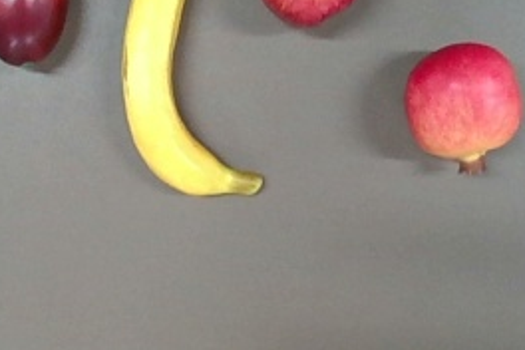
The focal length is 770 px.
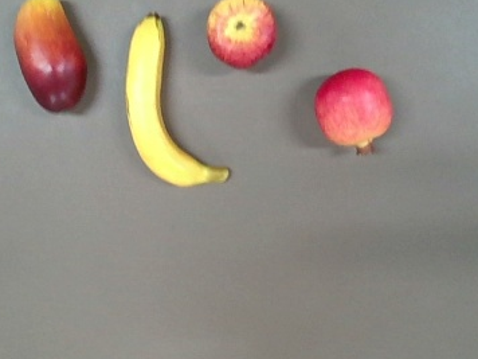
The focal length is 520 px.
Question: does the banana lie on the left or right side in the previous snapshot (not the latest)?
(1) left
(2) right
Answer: 1

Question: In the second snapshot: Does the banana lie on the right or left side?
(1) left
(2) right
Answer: 1

